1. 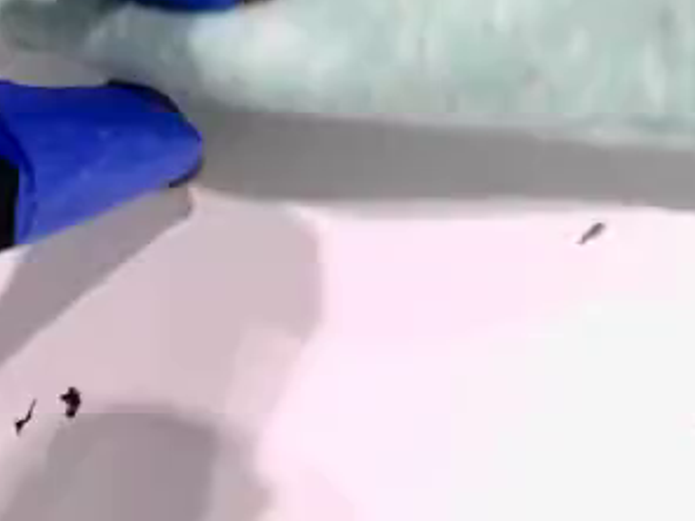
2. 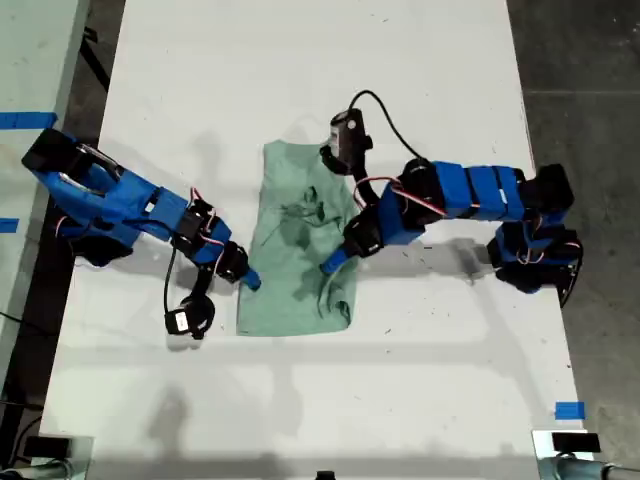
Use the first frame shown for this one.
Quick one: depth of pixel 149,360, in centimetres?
About 12.4 centimetres

